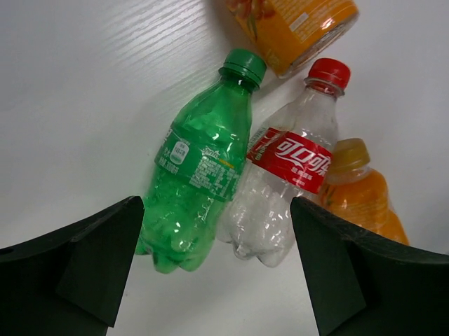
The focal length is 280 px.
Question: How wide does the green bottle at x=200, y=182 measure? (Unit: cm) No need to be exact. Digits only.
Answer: 6

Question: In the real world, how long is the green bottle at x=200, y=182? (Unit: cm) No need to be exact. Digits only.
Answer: 16

